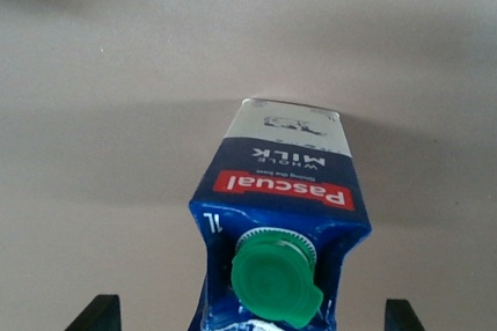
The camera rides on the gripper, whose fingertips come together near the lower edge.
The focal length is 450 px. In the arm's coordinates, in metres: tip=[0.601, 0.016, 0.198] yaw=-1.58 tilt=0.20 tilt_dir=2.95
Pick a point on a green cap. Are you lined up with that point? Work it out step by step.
Green cap: pixel (276, 277)
Spot straight below the gripper: (254, 316)
Offset right in the image ~ 0.009 m
Offset up in the image ~ 0.017 m
Image right, in the arm's axes = (cos(yaw), sin(yaw)) = (cos(-1.58), sin(-1.58)) = (-0.009, -1.000)
Image up, in the arm's axes = (-sin(yaw), cos(yaw)) = (1.000, -0.009)
Move = offset right * image right + offset up * image up = 0.009 * (-0.009, -1.000) + 0.017 * (1.000, -0.009) = (0.017, -0.009) m
Target = tip + move = (0.601, 0.016) + (0.017, -0.009) = (0.618, 0.007) m
Distance to move = sqrt(0.017**2 + (-0.009)**2) = 0.019 m
Lined up (within 0.02 m)? 0.019 < 0.02, so yes
